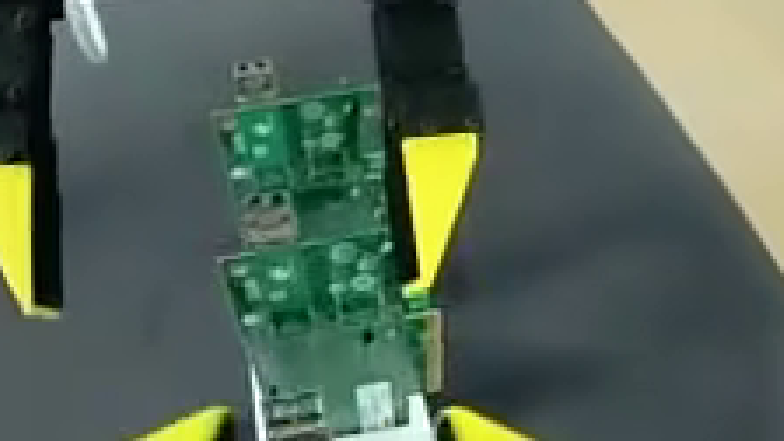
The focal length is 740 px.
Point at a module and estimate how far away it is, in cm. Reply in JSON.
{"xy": [344, 348], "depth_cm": 25.5}
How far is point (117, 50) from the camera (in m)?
0.61
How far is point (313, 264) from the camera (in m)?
0.23
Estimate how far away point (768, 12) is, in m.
1.95
